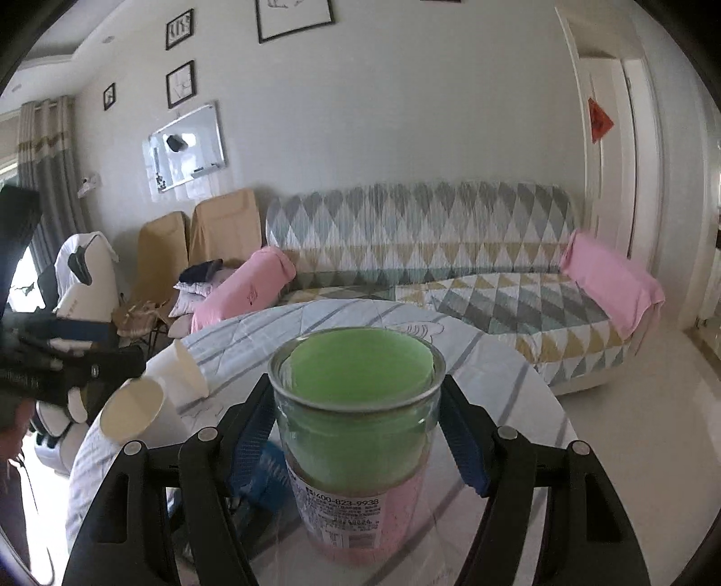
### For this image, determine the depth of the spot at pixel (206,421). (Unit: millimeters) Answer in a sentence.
The range from the camera to the spot at pixel (206,421) is 242 mm.

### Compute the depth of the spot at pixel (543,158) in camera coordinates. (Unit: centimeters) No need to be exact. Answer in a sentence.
The range from the camera to the spot at pixel (543,158) is 108 cm.

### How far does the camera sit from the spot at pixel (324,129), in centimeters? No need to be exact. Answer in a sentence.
In this image, the depth of the spot at pixel (324,129) is roughly 117 cm.

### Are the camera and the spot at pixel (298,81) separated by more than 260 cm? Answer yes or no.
no

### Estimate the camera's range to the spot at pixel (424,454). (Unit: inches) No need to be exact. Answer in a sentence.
The estimated depth of the spot at pixel (424,454) from the camera is 4 in.

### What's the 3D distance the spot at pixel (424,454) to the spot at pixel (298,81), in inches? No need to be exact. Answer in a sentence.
The spot at pixel (298,81) lies at a distance from the spot at pixel (424,454) of about 62 in.

